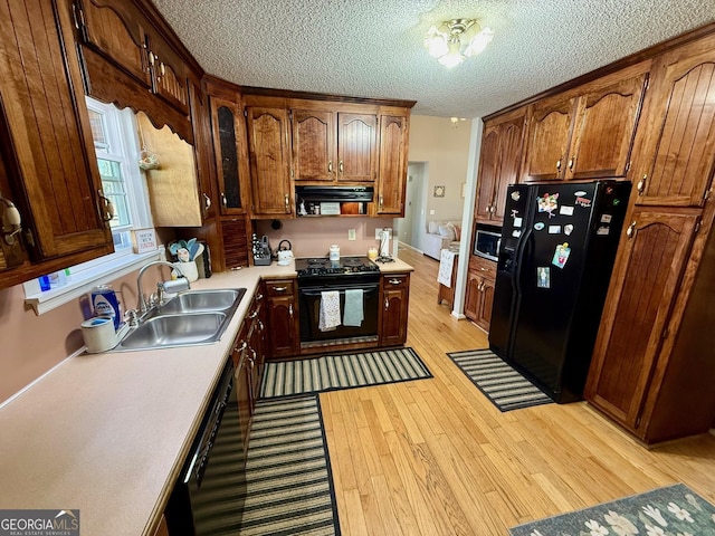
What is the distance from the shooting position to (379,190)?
9.41 ft

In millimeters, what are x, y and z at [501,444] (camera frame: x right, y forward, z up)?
(936, 1888, -1154)

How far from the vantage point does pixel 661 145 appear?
1.70m

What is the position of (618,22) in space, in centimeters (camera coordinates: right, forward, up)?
(131, 146, 123)

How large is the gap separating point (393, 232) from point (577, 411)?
2241mm

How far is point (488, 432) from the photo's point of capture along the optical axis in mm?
1982

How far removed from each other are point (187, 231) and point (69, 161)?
169 centimetres

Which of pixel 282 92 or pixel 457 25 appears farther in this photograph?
pixel 282 92

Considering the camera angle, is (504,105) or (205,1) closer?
(205,1)

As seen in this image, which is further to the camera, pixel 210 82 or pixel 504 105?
pixel 504 105

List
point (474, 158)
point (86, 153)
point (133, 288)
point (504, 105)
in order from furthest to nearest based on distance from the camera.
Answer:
1. point (474, 158)
2. point (504, 105)
3. point (133, 288)
4. point (86, 153)

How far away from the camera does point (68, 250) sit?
0.84m

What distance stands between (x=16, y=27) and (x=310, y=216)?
2188 mm

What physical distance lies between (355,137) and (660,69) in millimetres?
2067

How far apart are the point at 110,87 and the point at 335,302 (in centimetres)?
199

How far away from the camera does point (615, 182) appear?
1869 millimetres

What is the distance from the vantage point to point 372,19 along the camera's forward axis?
57.5 inches

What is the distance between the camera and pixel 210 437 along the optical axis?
1.01 meters

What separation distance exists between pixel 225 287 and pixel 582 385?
112 inches

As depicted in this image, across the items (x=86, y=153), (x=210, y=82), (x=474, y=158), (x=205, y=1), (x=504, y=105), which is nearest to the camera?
(x=86, y=153)

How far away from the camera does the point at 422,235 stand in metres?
7.40

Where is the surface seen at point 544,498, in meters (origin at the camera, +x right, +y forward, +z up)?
(1.00, 1.55, -1.23)

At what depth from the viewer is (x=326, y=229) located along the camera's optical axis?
316cm
